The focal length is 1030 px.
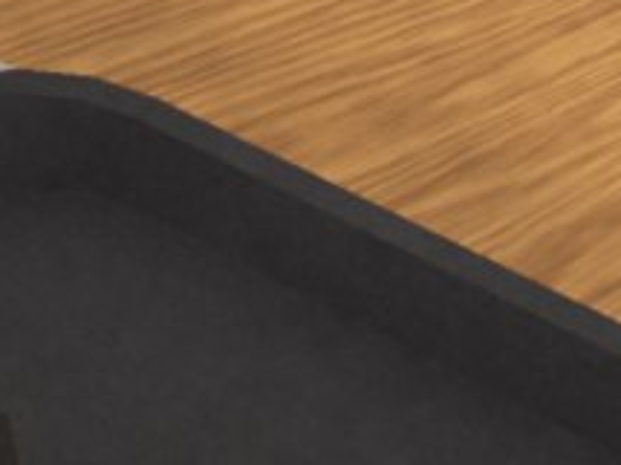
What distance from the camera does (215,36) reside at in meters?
0.297

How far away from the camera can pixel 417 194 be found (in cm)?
26.4

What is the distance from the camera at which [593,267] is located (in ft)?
0.829

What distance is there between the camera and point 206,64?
28.9cm

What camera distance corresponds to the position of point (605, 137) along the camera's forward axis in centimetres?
28.3

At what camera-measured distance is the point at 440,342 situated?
223 millimetres

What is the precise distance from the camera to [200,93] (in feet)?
0.924

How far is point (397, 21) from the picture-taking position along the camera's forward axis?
1.009 feet
